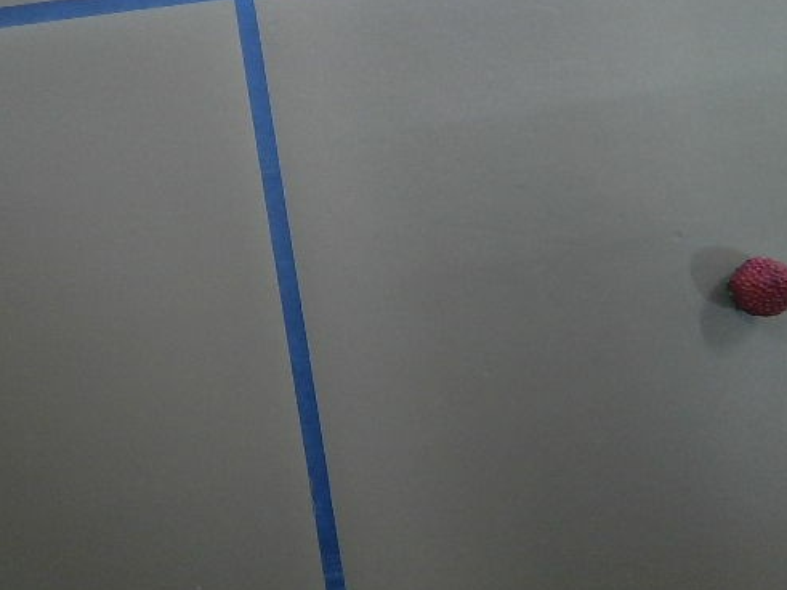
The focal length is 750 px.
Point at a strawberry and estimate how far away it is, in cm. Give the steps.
Position in the image: (765, 287)
Endpoints: (748, 314), (779, 261)
Span in the image = √((779 − 748)² + (314 − 261)²) = 61 px
Actual span ≈ 3.1 cm
Distance = focal length × actual span ÷ span in the image = 750 × 3.1 ÷ 61 = 38.1 cm
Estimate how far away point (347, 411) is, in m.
0.381
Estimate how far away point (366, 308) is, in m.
0.382
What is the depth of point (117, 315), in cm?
37.2
